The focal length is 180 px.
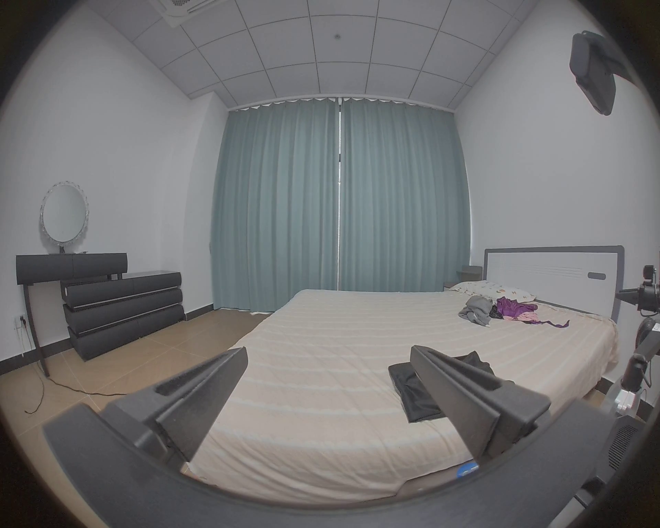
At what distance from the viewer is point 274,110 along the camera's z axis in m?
1.929

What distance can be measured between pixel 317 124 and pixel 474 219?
7.513 feet

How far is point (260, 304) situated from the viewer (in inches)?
81.51

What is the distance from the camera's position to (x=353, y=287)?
1.991m

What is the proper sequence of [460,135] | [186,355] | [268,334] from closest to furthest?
[268,334], [186,355], [460,135]

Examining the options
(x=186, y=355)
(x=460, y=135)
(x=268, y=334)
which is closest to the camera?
(x=268, y=334)

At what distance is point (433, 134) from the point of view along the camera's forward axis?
1829mm

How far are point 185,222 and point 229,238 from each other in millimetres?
558

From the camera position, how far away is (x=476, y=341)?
56.5cm

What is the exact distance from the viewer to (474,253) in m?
1.822

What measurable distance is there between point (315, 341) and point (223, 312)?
76.31 inches

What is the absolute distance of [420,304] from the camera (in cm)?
120.7

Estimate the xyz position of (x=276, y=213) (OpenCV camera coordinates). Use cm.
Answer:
(-61.3, -58.7, 198.0)

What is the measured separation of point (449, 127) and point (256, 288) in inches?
133.26

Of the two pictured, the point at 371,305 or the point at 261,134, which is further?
the point at 261,134

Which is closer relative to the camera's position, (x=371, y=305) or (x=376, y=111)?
(x=371, y=305)

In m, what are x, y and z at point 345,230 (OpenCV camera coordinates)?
(0.176, -0.372, 1.957)

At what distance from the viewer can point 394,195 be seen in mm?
1910

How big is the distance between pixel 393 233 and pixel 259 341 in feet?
5.817

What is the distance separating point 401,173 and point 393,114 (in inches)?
35.70

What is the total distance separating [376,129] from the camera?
1.880m

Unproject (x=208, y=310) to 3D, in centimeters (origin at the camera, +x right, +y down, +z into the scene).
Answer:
(-155.6, 59.6, 198.8)

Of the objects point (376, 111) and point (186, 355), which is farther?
point (376, 111)
